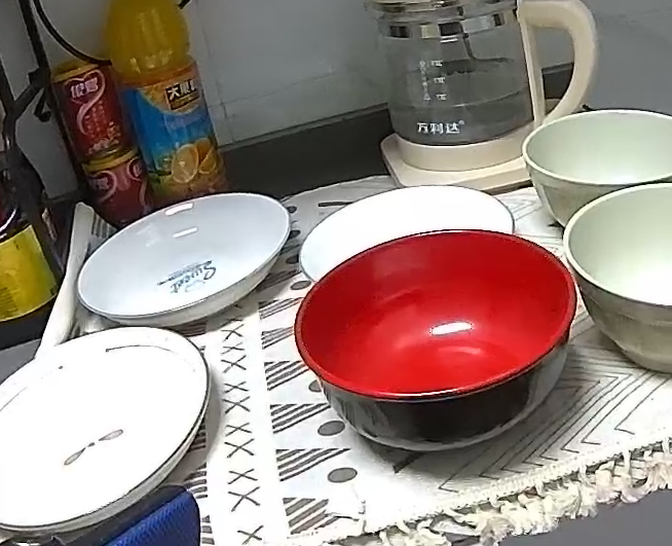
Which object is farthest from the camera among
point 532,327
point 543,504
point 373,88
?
point 373,88

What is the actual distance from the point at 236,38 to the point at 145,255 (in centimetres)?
26.0

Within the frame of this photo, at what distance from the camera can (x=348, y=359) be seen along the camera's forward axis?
48.9cm

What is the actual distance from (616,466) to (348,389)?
6.90 inches

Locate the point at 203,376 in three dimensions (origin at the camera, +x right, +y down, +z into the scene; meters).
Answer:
(-0.090, 0.069, 0.513)

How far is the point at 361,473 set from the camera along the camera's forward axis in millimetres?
452

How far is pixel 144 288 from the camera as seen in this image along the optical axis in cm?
70.6

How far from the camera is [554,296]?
0.45 m

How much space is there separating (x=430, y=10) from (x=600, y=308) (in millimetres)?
335

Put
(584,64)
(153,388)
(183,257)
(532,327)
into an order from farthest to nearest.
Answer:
(183,257) → (584,64) → (153,388) → (532,327)

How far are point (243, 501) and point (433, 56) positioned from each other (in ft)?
1.39

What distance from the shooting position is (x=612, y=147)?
65.0cm

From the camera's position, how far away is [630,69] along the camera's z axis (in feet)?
2.94

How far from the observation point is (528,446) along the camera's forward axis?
0.44m

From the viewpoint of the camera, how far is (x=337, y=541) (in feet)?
1.41

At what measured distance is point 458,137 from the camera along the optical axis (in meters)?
0.70

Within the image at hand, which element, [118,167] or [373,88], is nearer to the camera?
[118,167]

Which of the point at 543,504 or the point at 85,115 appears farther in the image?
the point at 85,115

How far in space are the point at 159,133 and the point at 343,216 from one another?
215 millimetres

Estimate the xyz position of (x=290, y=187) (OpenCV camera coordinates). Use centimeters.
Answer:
(-4.9, -9.1, 81.4)

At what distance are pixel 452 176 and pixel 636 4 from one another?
1.255 ft

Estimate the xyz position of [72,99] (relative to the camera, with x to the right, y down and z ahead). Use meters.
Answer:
(-0.273, -0.178, 0.742)
